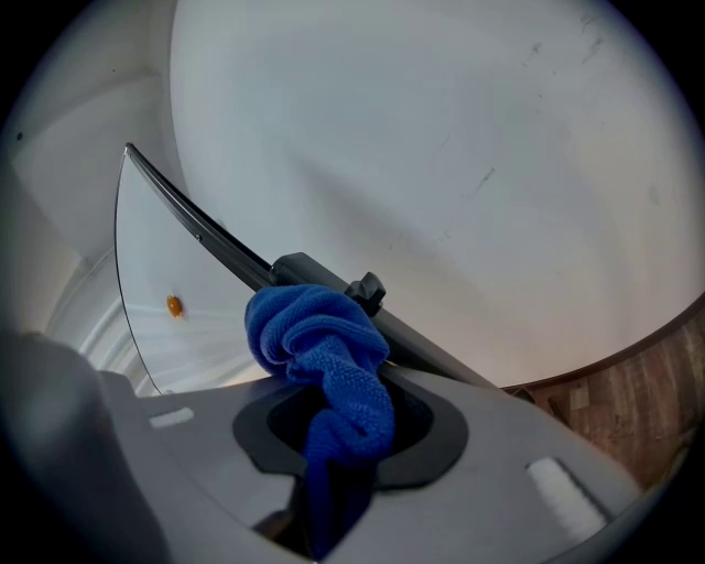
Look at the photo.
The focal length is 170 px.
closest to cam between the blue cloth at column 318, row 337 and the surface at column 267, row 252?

the blue cloth at column 318, row 337

